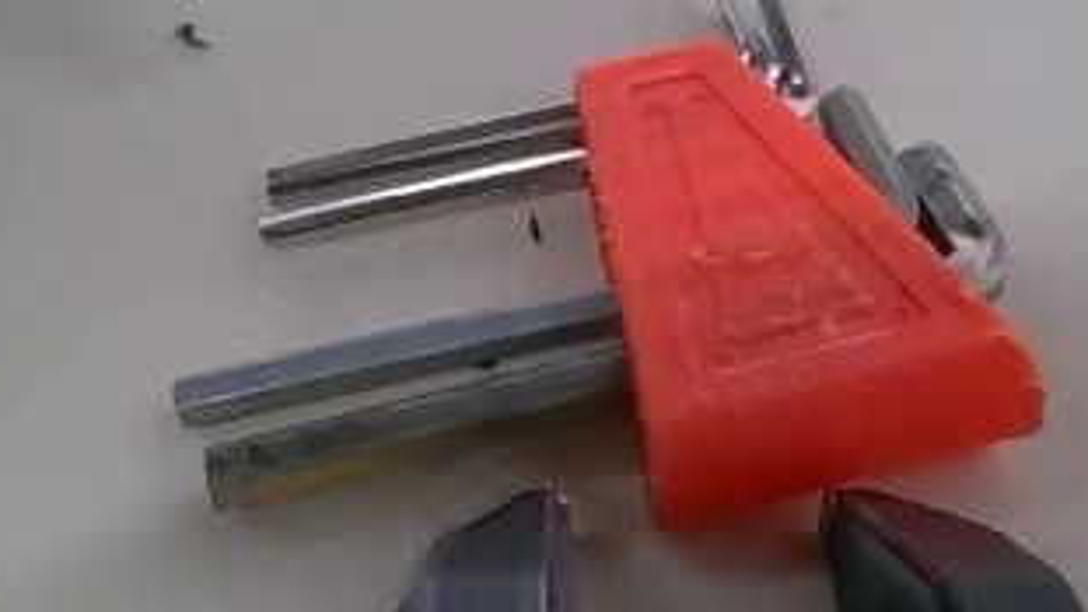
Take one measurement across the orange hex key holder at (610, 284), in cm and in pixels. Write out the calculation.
Physical span ≈ 6.8 cm
Edges: (176, 407), (967, 184)
Apparent span = √((967 − 176)² + (407 − 184)²) = 822 px
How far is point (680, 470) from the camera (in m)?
0.10
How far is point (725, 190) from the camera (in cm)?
10.8
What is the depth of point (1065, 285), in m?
0.12
